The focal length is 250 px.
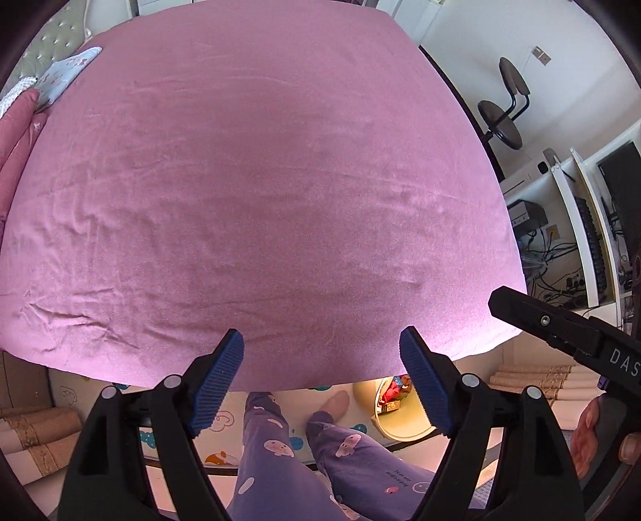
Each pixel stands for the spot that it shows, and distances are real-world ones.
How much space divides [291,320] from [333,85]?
59.5 cm

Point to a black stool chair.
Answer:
(504,108)

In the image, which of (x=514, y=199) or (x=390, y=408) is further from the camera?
(x=514, y=199)

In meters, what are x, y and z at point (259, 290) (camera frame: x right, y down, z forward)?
(-0.096, 0.035, 0.372)

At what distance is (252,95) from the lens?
475 millimetres

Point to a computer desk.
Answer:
[593,225]

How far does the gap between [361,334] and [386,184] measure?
0.295 meters

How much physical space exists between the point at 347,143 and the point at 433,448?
3.519 feet

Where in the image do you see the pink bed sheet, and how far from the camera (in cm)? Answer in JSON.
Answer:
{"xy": [260, 180], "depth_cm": 42.2}

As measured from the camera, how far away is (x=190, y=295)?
347 millimetres

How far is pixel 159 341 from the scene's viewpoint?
313 millimetres

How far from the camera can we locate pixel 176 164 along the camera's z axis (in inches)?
15.74

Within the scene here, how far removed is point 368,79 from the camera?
0.567m

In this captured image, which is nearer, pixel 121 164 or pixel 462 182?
pixel 121 164

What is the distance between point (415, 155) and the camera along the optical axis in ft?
1.665

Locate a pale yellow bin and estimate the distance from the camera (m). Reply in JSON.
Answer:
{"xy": [404, 421], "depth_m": 0.705}

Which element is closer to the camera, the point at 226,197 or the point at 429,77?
the point at 226,197

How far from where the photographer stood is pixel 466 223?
0.484 metres

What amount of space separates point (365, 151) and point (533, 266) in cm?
126.7

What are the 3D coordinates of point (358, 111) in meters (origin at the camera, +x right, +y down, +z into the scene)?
(0.091, -0.386, 0.516)

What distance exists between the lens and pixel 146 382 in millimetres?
296
